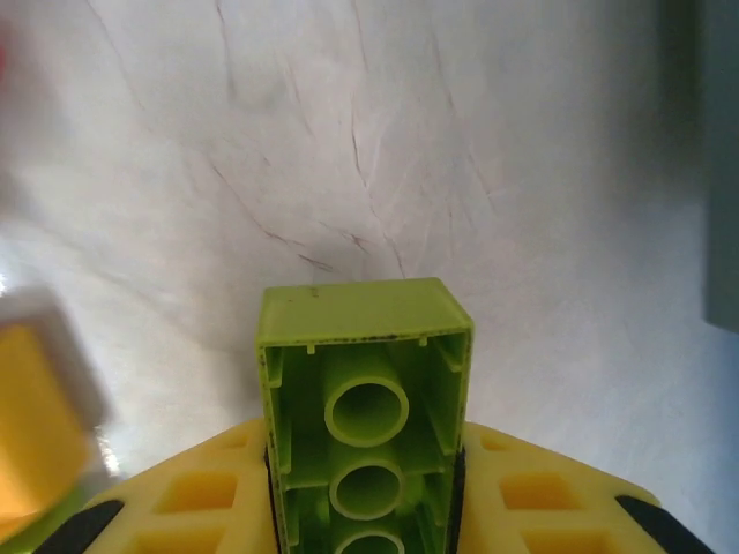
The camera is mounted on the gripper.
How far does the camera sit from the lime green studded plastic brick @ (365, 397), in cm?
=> Its depth is about 8.0 centimeters.
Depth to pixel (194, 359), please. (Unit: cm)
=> I'd say 9.8 centimeters.
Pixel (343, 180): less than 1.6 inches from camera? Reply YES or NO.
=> NO
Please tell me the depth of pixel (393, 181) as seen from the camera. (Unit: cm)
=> 9.9 centimeters.
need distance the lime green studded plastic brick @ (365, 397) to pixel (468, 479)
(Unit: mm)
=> Looks like 21 millimeters.
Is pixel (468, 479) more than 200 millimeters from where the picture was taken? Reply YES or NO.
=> NO
